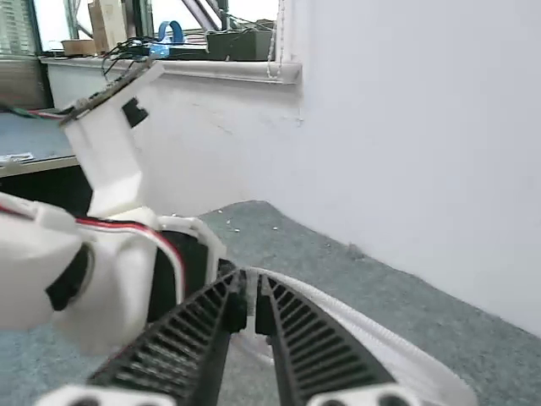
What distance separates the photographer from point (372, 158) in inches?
20.85

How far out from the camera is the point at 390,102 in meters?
0.503

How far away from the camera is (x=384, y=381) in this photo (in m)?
0.083

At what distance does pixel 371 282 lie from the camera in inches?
19.42

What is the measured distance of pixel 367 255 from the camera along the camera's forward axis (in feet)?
1.827

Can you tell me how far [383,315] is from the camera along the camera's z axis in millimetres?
435

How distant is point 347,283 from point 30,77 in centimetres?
223.9

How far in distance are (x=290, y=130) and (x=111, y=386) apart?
0.584 metres

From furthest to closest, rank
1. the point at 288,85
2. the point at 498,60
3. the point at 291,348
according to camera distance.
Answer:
the point at 288,85, the point at 498,60, the point at 291,348

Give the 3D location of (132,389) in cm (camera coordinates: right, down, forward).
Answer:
(-3.1, 4.0, 8.1)

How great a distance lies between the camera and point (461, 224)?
18.01 inches

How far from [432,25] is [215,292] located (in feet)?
1.463

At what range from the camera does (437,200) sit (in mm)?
471

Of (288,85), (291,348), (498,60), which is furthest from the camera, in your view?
(288,85)

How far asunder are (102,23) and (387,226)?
1.318 metres

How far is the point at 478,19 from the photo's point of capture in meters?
0.406

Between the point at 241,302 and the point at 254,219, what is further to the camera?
the point at 254,219

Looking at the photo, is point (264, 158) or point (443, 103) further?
point (264, 158)

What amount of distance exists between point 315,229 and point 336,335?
1.762 feet

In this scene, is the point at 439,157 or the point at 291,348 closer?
the point at 291,348

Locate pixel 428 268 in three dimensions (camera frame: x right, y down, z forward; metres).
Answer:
(0.197, 0.085, 0.501)

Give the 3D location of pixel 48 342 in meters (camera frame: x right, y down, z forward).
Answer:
(-0.235, 0.142, 0.391)

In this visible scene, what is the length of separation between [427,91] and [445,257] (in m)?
0.207
